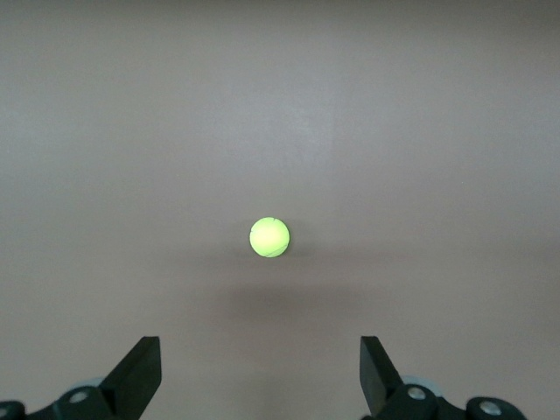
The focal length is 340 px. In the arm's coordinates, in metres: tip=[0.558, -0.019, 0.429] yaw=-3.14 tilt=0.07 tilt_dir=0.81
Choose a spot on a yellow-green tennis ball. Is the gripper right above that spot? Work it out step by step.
Yellow-green tennis ball: pixel (269, 238)
Going straight down, the gripper lands at: (288, 216)
Error right in the image: about -0.029 m
Error up in the image: about -0.028 m
Image right, in the arm's axes = (cos(yaw), sin(yaw)) = (cos(-3.14), sin(-3.14)) = (-1.000, -0.002)
Image up, in the arm's axes = (-sin(yaw), cos(yaw)) = (0.002, -1.000)
Move = error right * image right + error up * image up = -0.029 * (-1.000, -0.002) + (-0.028) * (0.002, -1.000) = (0.029, 0.028) m
Goal = tip + move = (0.558, -0.019) + (0.029, 0.028) = (0.587, 0.009) m
Distance to move = sqrt(0.029^2 + 0.028^2) = 0.040 m
Lined up (within 0.02 m)? 0.040 >= 0.02, so no
